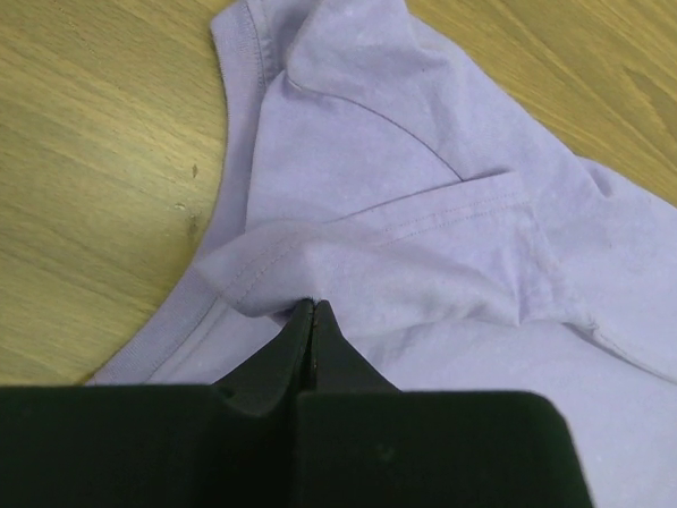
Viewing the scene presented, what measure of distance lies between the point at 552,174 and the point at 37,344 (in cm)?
26.5

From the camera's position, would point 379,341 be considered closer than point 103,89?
No

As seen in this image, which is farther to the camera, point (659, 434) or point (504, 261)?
point (659, 434)

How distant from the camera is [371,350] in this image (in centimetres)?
22.6

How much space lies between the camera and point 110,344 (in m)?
0.190

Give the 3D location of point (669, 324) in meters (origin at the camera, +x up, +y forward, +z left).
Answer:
(-0.047, 0.297, -0.222)

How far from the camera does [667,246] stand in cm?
28.8

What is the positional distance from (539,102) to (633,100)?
0.249 feet

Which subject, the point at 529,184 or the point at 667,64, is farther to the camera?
the point at 667,64

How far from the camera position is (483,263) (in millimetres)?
239

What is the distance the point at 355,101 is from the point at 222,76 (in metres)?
0.062

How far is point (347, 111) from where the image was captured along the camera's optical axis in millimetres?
214

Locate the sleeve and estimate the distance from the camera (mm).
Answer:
[421,237], 228 mm

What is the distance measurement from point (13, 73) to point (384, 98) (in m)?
0.158

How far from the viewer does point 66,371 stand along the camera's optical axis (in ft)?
0.605

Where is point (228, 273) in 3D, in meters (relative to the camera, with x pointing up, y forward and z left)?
(-0.008, 0.183, 0.045)

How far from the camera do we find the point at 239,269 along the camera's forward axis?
0.603 feet

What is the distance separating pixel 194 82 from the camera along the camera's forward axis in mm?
196
